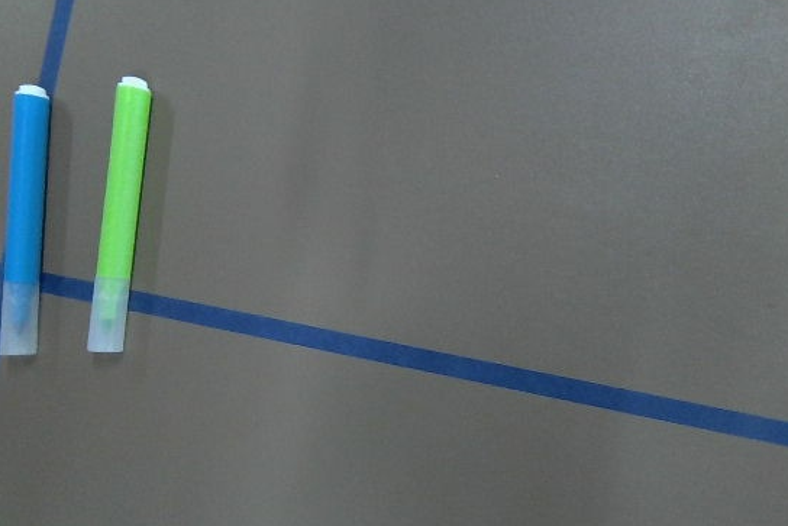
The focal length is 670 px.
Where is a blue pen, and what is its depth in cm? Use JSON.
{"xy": [32, 105], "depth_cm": 32.9}
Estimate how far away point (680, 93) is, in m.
0.30
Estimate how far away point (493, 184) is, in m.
0.31
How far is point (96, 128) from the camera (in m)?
0.34
